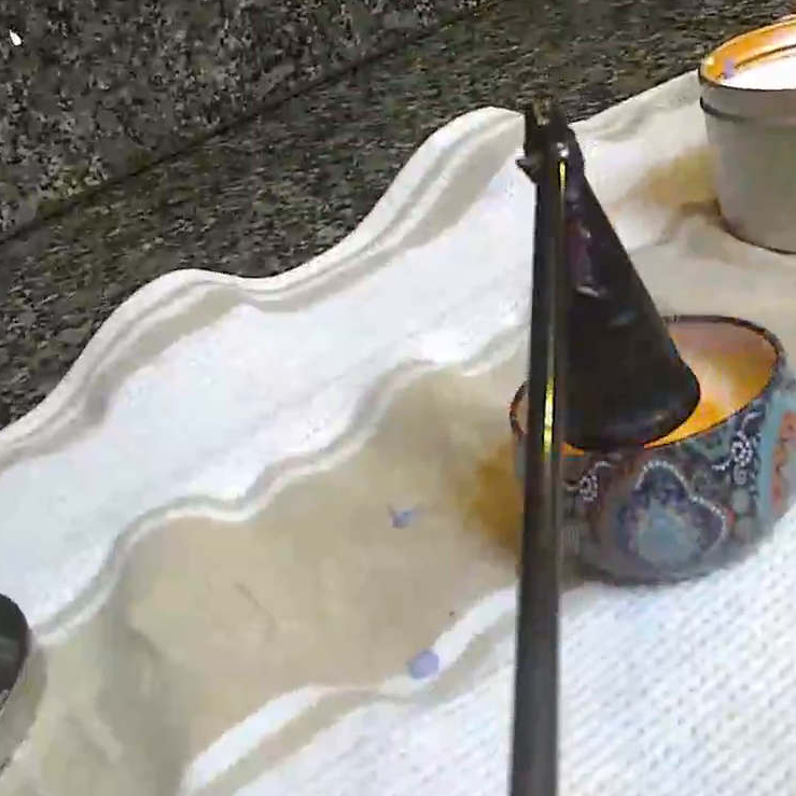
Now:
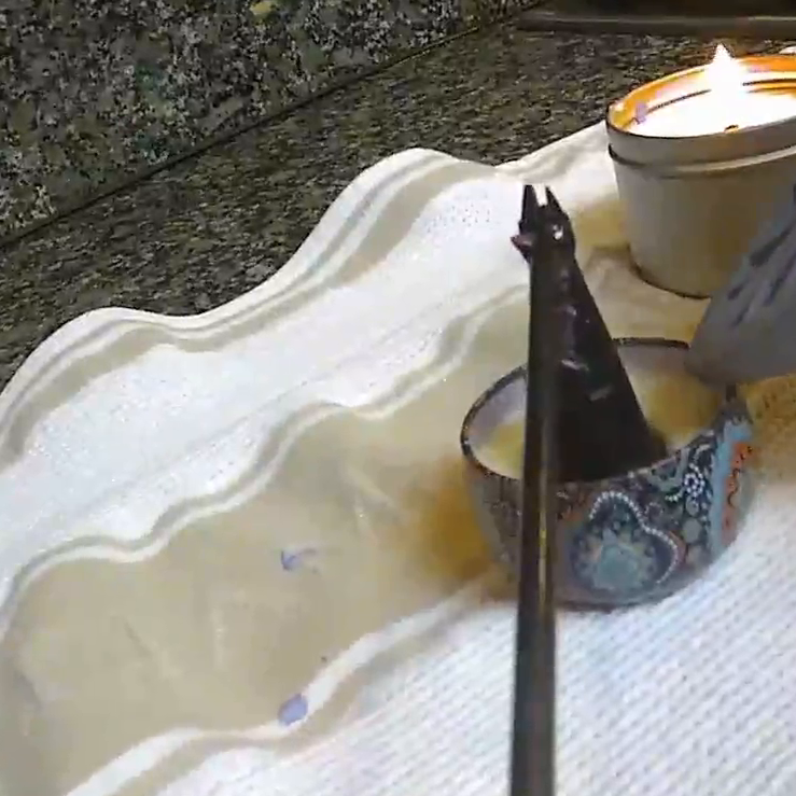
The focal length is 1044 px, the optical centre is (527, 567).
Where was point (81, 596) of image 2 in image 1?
[186, 556]
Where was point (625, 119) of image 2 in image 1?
[717, 72]
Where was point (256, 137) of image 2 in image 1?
[308, 101]
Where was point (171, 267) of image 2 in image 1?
[236, 231]
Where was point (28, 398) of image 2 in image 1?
[107, 361]
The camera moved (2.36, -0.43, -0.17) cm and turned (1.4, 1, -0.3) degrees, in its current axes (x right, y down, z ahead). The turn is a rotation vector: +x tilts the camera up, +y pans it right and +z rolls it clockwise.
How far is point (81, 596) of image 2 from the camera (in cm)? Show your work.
Same point in image 1: (186, 556)
Lens distortion: too large to triangulate
Estimated depth ≈ 26.0 cm
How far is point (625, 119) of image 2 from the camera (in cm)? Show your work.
Same point in image 1: (717, 72)
Lens distortion: too large to triangulate
Estimated depth ≈ 32.8 cm
